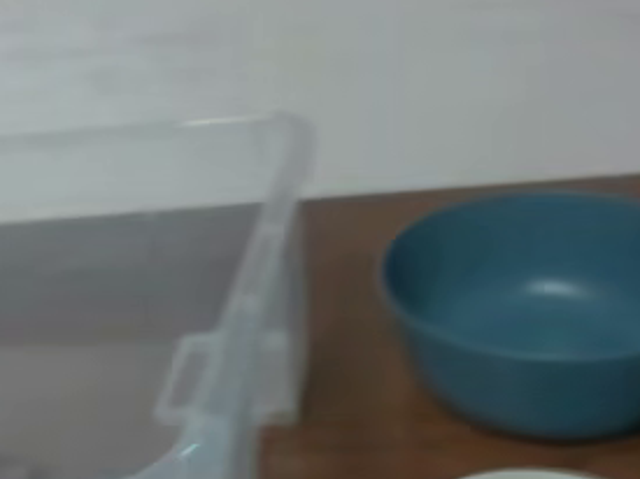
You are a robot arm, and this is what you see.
camera to the surface at (x=489, y=352) distance pls
Report lengths in centimeters. -> 31.5 cm
I want to know how far the surface at (x=436, y=287) is from the camera. Report lengths in centimeters. -> 42.8 cm
Find the distance between the surface at (x=450, y=115) and the camera. Report lengths in centimeters. -> 58.4 cm
Give the 3D distance separating the surface at (x=489, y=352) and the surface at (x=450, y=115). Report lengths in centimeters. -> 30.5 cm
